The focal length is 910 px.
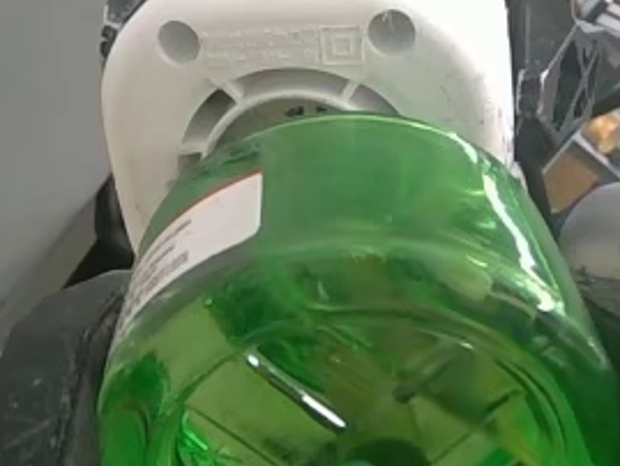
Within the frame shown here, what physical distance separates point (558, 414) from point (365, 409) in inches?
0.60

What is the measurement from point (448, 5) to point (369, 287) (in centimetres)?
4.4

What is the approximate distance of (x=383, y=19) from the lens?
10.2cm

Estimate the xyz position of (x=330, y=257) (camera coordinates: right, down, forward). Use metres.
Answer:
(0.001, 0.002, 0.069)

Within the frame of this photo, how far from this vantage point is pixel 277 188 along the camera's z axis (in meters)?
0.080

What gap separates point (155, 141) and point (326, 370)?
48 mm

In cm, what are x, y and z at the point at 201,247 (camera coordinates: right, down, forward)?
(-0.9, 0.1, 7.5)

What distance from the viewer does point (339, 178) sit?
80 mm

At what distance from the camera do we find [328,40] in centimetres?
10.1

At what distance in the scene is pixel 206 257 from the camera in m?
0.073

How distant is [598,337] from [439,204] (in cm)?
1.7

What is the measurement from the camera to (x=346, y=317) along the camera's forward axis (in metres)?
0.071

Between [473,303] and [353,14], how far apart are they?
42mm

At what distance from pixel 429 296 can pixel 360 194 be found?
0.012m

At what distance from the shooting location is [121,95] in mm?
109

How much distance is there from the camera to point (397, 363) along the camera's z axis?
7.4cm

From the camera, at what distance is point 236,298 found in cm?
7.0

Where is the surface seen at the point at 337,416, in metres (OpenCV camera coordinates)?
(0.002, 0.015, 0.077)
